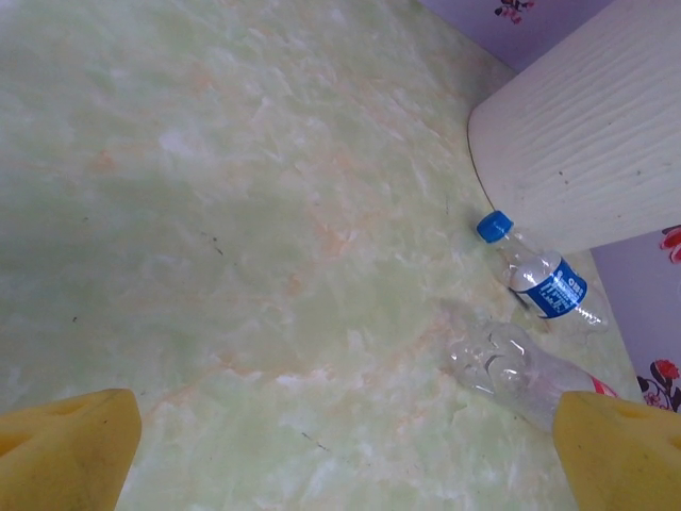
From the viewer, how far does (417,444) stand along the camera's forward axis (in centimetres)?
27.9

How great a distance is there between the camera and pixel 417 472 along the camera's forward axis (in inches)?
10.66

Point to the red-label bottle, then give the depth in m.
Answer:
(511, 367), 0.292 m

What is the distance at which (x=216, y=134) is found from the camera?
26.0cm

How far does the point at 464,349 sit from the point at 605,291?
1.589 ft

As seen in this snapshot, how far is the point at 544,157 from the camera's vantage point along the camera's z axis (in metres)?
0.414

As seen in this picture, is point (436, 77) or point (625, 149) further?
point (436, 77)

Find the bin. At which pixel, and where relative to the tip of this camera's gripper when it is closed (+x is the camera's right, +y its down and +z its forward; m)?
(575, 139), offset (0.220, -0.138, 0.295)

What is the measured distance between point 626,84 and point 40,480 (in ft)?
1.461

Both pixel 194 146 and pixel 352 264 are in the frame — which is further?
pixel 352 264

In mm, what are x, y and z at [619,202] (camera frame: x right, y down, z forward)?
(267, -50, 396)

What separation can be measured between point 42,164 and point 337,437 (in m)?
0.207

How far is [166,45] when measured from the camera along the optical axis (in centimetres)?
25.9

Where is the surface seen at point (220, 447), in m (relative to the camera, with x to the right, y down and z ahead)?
(-0.057, 0.092, 0.199)

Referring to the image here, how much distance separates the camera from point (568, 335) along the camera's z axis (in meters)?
0.485

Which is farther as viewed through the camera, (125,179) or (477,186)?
(477,186)

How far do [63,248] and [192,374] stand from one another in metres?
0.081

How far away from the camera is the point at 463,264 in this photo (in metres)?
0.392

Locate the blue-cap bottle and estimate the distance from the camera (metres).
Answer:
[548, 279], 0.391 metres

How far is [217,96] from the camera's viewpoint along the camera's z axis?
0.271m
